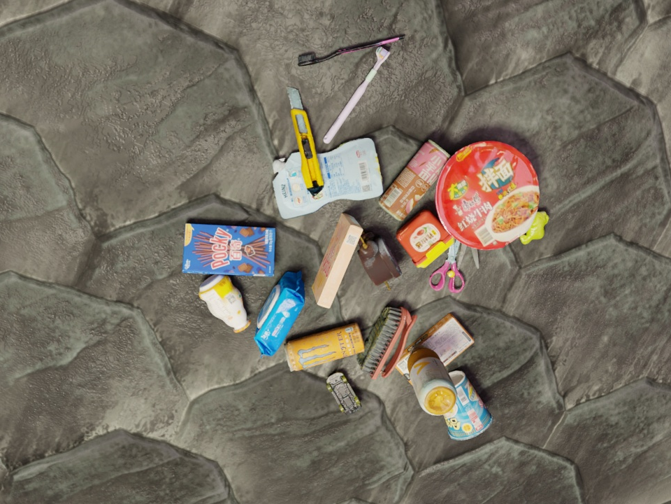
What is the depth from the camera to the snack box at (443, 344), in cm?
127.5
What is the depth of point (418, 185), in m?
1.120
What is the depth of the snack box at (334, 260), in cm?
115.3
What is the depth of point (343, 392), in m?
1.244
